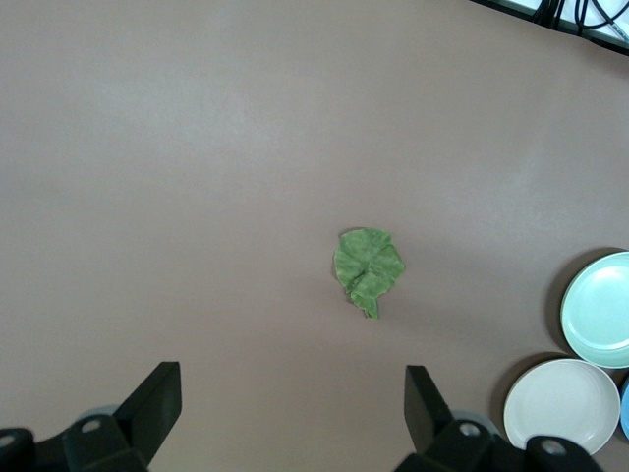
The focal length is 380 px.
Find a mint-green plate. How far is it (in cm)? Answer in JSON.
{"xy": [595, 307], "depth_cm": 62.7}
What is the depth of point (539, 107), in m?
0.59
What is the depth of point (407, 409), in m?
0.15
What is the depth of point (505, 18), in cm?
56.7
